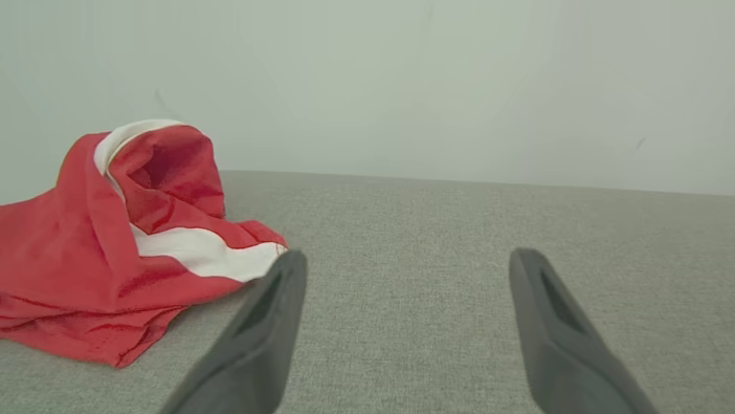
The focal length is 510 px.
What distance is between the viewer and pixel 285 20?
0.592 meters

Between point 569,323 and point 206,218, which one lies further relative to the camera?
point 206,218

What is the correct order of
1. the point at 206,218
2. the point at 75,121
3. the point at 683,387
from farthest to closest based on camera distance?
the point at 75,121 > the point at 206,218 > the point at 683,387

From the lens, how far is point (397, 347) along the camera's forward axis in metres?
0.259

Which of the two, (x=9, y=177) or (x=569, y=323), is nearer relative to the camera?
(x=569, y=323)

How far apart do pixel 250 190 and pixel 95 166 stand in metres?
0.153

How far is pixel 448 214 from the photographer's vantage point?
0.395 metres

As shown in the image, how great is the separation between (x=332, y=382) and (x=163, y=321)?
0.328 ft

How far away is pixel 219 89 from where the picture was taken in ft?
2.067

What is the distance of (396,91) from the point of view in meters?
0.609

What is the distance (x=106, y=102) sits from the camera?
25.60 inches

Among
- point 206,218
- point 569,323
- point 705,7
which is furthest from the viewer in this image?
point 705,7

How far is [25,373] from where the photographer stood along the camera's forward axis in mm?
261

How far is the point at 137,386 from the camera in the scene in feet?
0.809

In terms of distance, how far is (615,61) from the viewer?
0.569m

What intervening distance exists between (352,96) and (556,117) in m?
0.243

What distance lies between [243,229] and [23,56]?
1.595ft

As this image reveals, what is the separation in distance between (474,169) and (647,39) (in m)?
0.238

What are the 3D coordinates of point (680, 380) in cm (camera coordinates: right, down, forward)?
(15.5, 8.6, 23.2)

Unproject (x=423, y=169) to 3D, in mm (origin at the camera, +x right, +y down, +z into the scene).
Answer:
(72, -46, 642)

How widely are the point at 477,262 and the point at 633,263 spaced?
0.344 feet

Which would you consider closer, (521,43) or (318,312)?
(318,312)

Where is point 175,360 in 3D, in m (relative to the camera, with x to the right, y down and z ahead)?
(-0.098, 0.078, 0.260)
